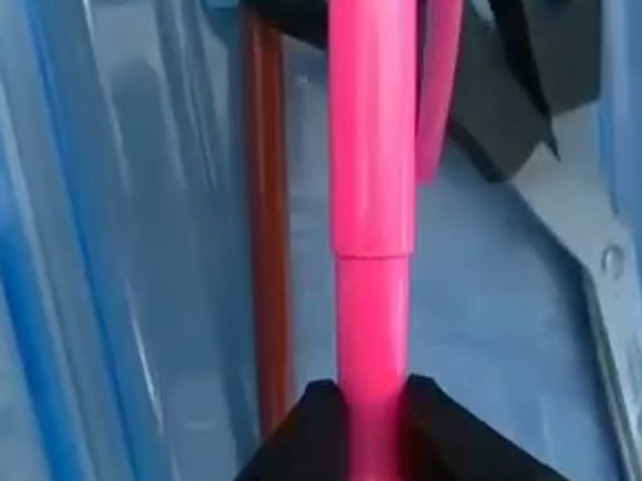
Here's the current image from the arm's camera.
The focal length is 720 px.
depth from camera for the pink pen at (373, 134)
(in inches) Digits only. 3.6
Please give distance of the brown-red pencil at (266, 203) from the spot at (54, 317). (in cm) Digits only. 4.3
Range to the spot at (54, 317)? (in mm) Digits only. 127
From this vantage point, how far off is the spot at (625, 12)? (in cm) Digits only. 16.1
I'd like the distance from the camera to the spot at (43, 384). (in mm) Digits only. 128
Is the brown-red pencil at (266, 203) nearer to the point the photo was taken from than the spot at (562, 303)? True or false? true
